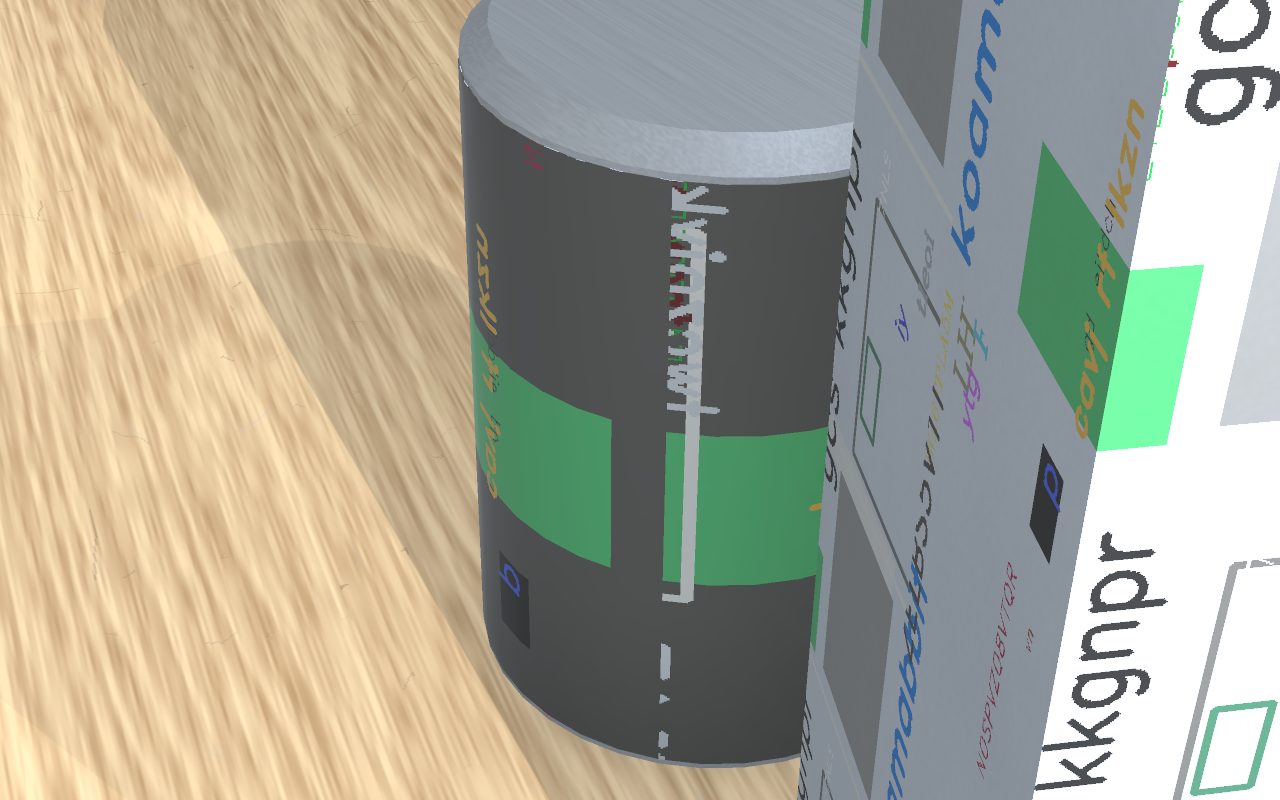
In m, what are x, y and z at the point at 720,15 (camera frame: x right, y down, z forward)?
(0.011, -0.052, 0.270)

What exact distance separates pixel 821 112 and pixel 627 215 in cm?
2.7

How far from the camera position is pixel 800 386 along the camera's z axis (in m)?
0.262

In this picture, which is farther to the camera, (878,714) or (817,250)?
(817,250)

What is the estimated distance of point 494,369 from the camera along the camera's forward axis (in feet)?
0.927

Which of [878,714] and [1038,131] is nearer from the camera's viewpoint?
[1038,131]

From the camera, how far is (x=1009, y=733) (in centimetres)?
17.0

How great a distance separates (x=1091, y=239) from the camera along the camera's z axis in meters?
0.141

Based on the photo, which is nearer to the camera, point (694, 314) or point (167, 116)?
point (694, 314)

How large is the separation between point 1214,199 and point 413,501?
0.795 feet

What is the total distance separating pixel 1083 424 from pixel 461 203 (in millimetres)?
310

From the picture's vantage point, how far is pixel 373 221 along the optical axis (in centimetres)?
43.7

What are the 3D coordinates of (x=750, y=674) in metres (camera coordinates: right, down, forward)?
(0.016, 0.040, 0.291)

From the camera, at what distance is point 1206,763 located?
0.166 meters

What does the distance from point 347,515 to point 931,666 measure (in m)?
0.183

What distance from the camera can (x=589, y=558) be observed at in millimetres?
285

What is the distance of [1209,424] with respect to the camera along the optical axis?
0.144 m
